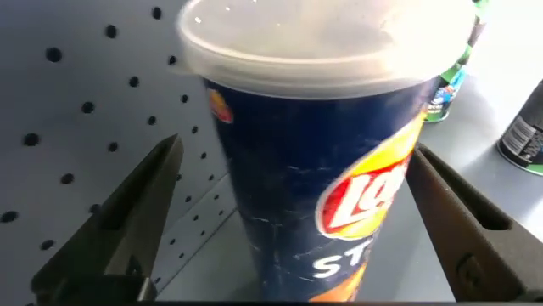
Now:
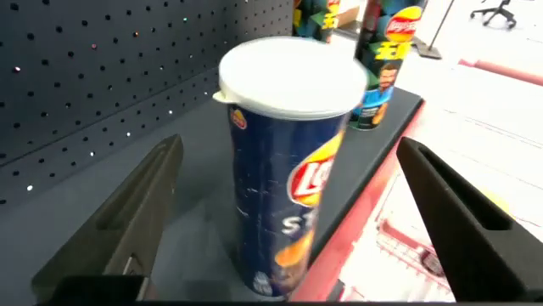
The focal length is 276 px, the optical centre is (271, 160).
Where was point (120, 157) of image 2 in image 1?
[199, 280]
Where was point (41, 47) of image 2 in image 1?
[51, 150]
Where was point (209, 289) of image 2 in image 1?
out of view
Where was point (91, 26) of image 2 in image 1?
[140, 82]
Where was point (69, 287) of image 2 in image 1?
on the gripper
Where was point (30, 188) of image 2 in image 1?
out of view
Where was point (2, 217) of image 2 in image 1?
out of view
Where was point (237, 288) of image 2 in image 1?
out of view
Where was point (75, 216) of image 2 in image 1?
out of view
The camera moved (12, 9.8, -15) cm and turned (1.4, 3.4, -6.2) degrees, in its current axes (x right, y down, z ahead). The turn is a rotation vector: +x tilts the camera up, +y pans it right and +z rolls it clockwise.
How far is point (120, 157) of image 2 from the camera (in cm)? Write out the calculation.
In image 1: (199, 280)
Lens distortion: small
Without the rotation = (199, 280) rotated by (-1.4, -3.4, 6.2) degrees = (167, 281)
Disparity in y = 281 - 157 = 124 px
Pixels from centre = 281 - 160 = 121 px
Depth = (focal length * move down - pixels from centre * move ahead) / disparity = (276 * 9.8 - 121 * (-15)) / 124 = (2704.8 - (-1815)) / 124 = 4519.8 / 124 = 36.5 cm
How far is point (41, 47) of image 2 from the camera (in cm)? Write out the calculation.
In image 1: (51, 150)
Lens distortion: small
Without the rotation = (51, 150) rotated by (-1.4, -3.4, 6.2) degrees = (25, 131)
Disparity in y = 131 - 47 = 84 px
Pixels from centre = 131 - 160 = -29 px
Depth = (focal length * move down - pixels from centre * move ahead) / disparity = (276 * 9.8 - (-29) * (-15)) / 84 = (2704.8 - 435) / 84 = 2269.8 / 84 = 27.0 cm
